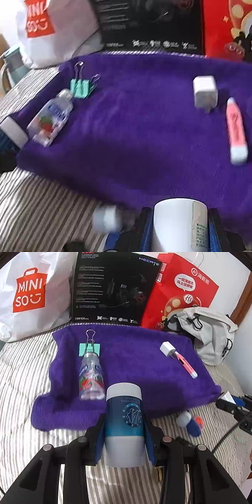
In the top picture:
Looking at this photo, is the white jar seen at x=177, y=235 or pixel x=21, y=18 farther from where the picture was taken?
pixel x=21, y=18
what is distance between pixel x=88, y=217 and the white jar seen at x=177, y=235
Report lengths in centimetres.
13.1
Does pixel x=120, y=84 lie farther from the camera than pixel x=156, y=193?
yep
